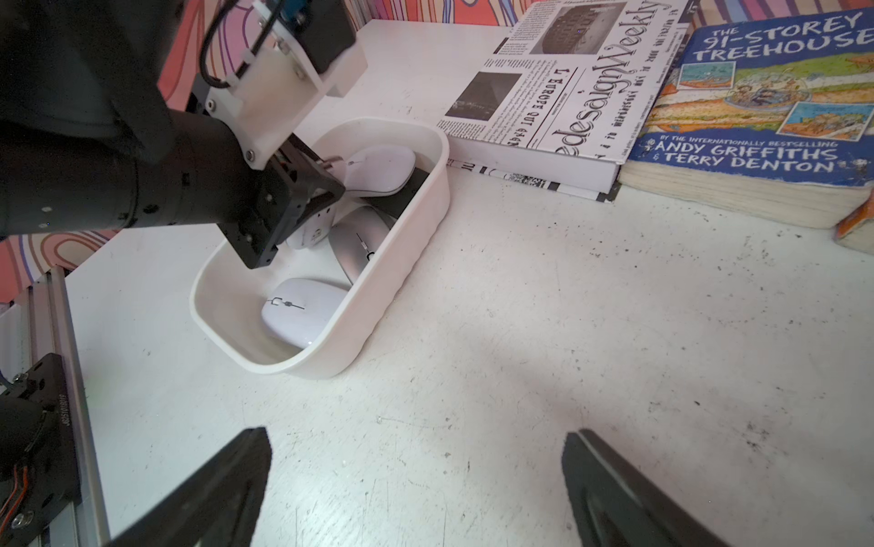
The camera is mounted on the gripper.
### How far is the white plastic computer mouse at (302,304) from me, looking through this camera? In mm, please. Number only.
280

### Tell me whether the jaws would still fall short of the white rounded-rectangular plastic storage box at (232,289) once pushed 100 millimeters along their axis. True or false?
true

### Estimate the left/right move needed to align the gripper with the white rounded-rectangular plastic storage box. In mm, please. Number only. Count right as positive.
-191

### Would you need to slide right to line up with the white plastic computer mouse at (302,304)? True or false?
false

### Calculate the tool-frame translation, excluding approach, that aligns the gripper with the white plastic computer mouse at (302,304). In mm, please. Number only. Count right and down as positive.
(-112, 62)

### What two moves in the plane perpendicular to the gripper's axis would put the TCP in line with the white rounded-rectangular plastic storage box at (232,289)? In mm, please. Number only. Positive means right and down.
(-191, 62)

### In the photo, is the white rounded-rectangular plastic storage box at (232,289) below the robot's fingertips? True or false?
false

